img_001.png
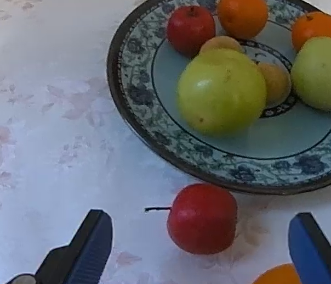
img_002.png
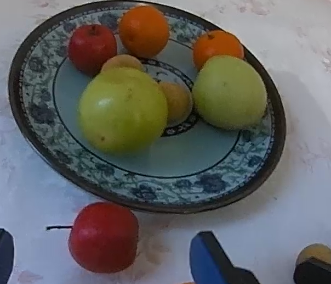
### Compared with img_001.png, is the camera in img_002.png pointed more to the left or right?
right

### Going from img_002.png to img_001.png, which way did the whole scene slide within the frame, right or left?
right

